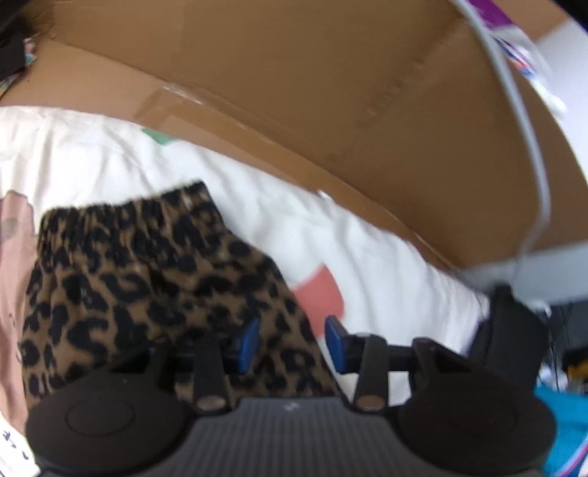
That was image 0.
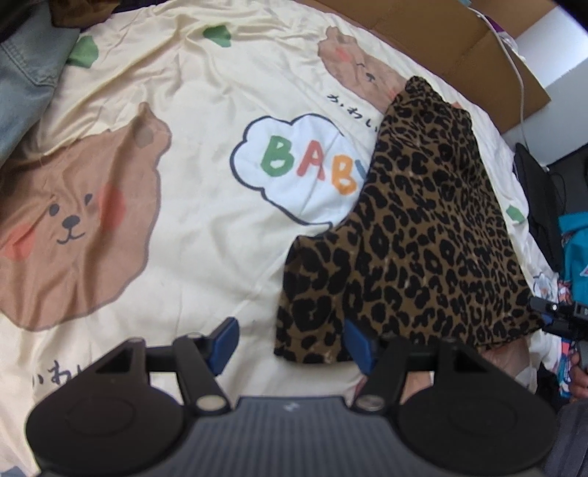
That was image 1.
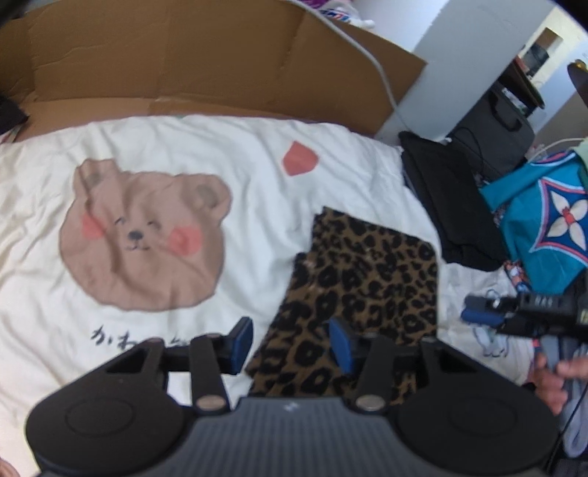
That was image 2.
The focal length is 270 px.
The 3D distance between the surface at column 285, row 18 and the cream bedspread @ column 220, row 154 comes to 10.5 inches.
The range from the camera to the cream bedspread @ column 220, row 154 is 13.5 inches.
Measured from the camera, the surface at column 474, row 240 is 16.9 inches away.
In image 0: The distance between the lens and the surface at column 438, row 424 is 1.8 inches.
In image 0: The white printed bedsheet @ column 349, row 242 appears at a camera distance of 9.5 inches.
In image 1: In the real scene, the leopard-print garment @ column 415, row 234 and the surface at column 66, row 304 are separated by 11.1 inches, point to point.
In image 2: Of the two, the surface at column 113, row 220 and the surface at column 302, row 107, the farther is the surface at column 302, row 107.
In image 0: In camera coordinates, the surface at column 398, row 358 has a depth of 3.3 inches.
